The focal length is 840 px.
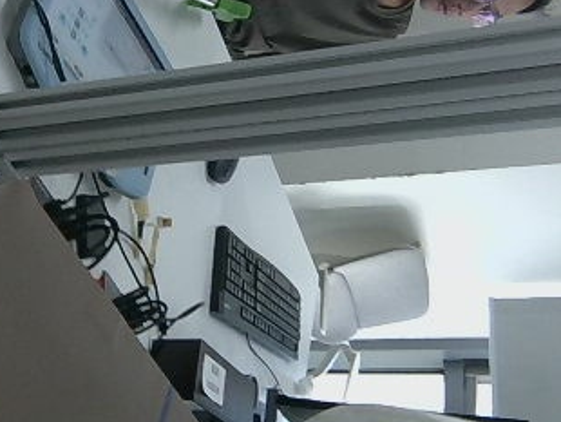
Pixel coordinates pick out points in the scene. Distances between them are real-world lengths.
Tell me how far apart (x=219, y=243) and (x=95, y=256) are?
0.402 meters

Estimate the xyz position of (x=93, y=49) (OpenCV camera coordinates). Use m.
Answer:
(-0.208, -0.179, 0.915)

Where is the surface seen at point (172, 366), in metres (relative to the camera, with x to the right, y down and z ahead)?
(-0.135, 0.195, 1.058)

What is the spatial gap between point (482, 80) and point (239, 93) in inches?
5.44

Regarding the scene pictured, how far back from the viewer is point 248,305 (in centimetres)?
139.3

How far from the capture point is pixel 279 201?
5.420ft

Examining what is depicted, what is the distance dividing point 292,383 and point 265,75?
1225 mm

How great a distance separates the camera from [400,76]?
475 millimetres

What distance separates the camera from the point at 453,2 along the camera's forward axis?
65.98 inches

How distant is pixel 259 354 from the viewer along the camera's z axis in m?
1.491

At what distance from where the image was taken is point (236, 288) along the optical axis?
1.342m

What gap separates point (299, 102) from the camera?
501mm

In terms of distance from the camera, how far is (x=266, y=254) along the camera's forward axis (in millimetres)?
1561

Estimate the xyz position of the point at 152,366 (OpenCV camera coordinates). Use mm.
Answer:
(-128, 156, 847)

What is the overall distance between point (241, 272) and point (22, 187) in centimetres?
75.8

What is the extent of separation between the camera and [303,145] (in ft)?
1.738
